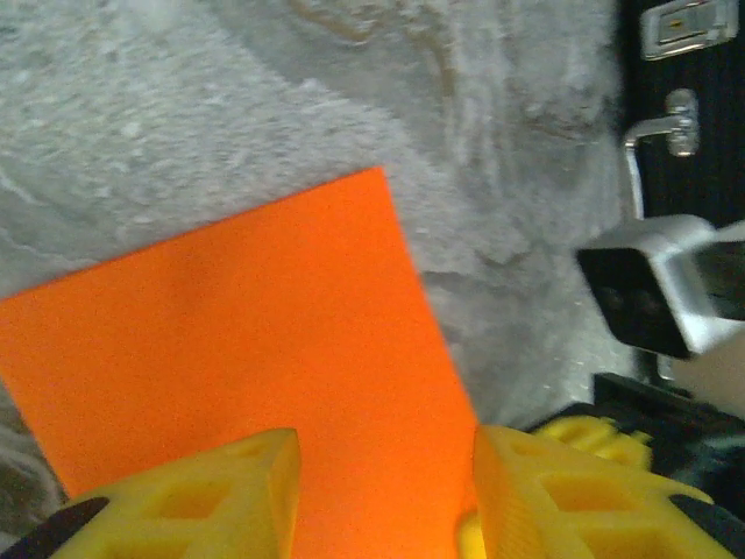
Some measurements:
**Given the gripper's current pointing direction, how far ahead of the fingertips is the bright orange paper sheet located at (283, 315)?**
1.2 inches

**does the gripper's pointing line pass within 0.6 inches of the bright orange paper sheet
(Y/N)**
N

